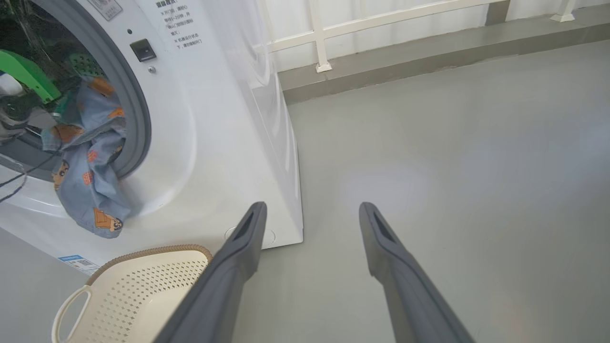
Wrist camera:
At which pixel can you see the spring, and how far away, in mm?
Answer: Not in frame.
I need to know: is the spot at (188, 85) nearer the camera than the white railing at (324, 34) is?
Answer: Yes.
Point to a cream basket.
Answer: (152, 251)
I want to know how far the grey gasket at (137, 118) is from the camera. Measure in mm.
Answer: 316
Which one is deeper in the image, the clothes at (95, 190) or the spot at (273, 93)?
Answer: spot at (273, 93)
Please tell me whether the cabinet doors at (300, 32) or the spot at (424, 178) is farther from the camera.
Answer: Not in view.
